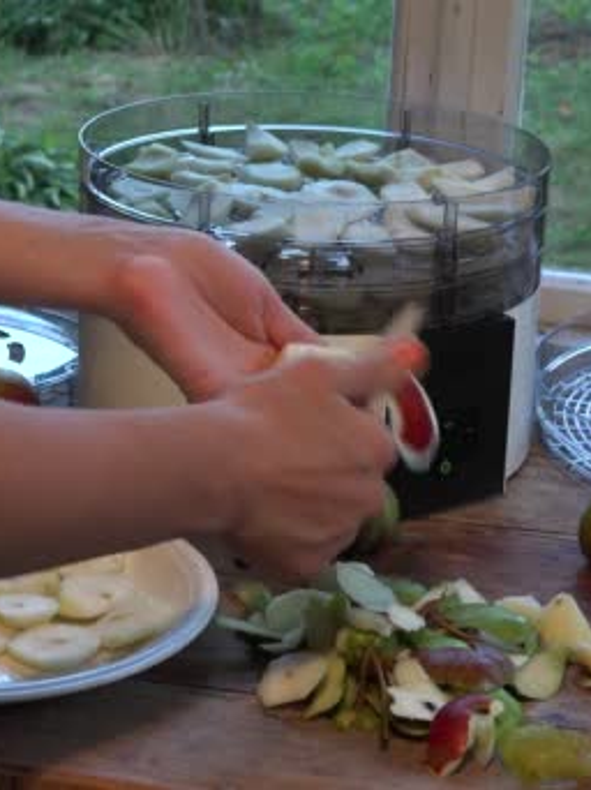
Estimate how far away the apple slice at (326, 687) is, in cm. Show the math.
Edges: (338, 654), (310, 718)
Actual size ~ 4.5 cm
Apparent size = sqrt((338 - 310)**2 + (718 - 654)**2) = 70 px
Focal length ~ 1840 px
Distance = focal length * actual size / apparent size = 1840 * 4.5 / 70 = 118.3 cm
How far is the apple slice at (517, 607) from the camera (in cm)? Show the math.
Edges: (496, 599), (538, 621)
Actual size ~ 3.3 cm
Apparent size = sqrt((538 - 496)**2 + (621 - 599)**2) = 47 px
Distance = focal length * actual size / apparent size = 1840 * 3.3 / 47 = 129.2 cm
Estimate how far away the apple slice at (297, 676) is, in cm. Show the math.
Edges: (257, 685), (327, 671)
Actual size ~ 4.6 cm
Apparent size = sqrt((327 - 257)**2 + (685 - 671)**2) = 71 px
Distance = focal length * actual size / apparent size = 1840 * 4.6 / 71 = 119.2 cm
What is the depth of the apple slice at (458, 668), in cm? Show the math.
Edges: (419, 661), (513, 666)
Actual size ~ 6.2 cm
Apparent size = sqrt((513 - 419)**2 + (666 - 661)**2) = 94 px
Distance = focal length * actual size / apparent size = 1840 * 6.2 / 94 = 121.4 cm
